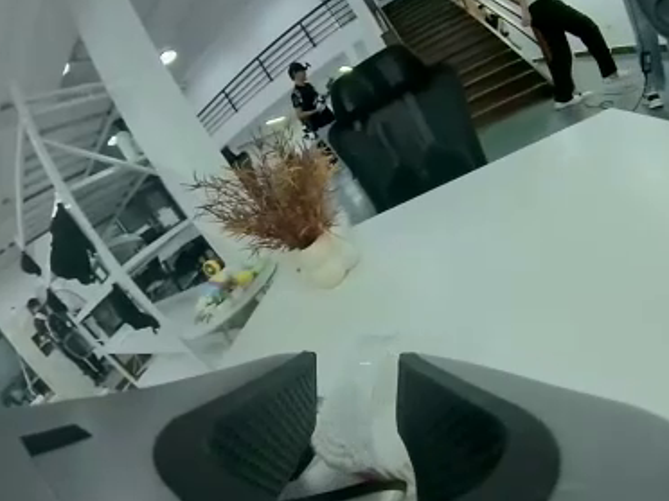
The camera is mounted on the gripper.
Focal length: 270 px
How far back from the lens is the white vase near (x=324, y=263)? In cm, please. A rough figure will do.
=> about 41 centimetres
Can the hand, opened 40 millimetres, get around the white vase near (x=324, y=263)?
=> no
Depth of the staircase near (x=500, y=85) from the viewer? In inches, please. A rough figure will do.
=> about 94 inches
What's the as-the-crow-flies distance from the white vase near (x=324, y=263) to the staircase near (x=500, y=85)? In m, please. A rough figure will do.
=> about 2.82 metres
